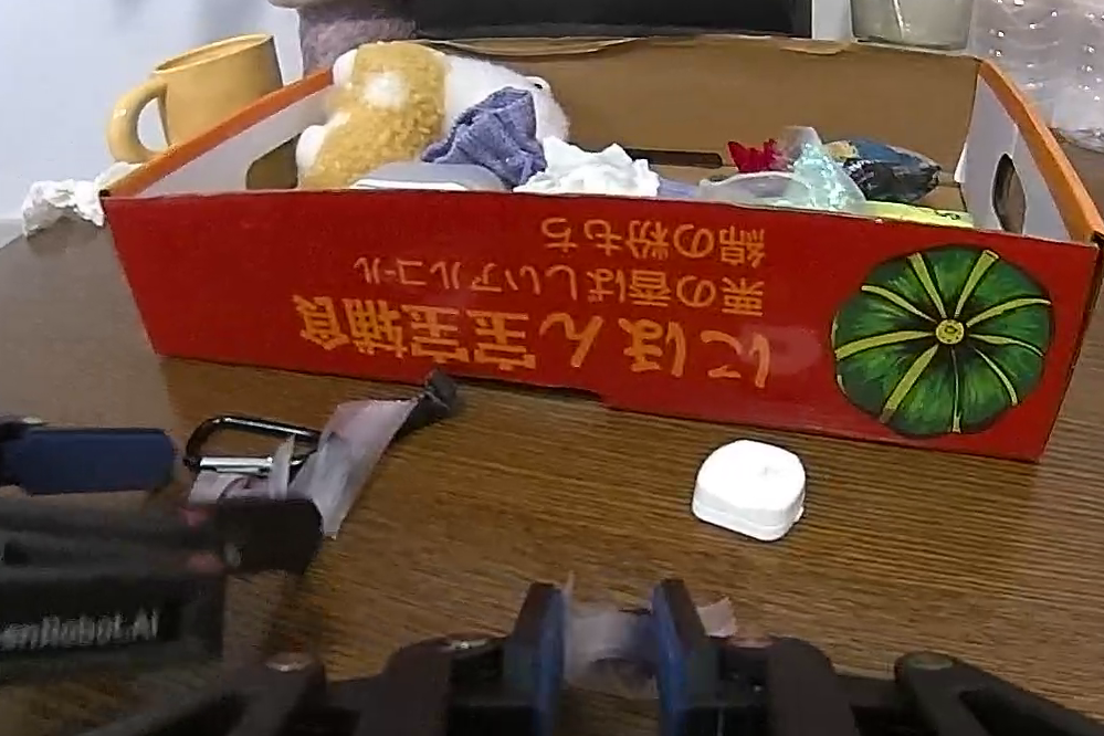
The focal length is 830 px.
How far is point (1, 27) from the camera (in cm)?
79.0
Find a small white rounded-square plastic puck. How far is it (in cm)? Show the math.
Position in the image: (750, 491)
Endpoints: (696, 478), (805, 501)
Size in the image = sqrt((805 - 696)^2 + (501 - 478)^2) = 111 px
Actual size: about 2.8 cm
Distance from the camera = focal length * actual size / size in the image = 830 * 2.8 / 111 = 20.9 cm
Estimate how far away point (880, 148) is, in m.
0.36
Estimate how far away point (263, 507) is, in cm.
17.2
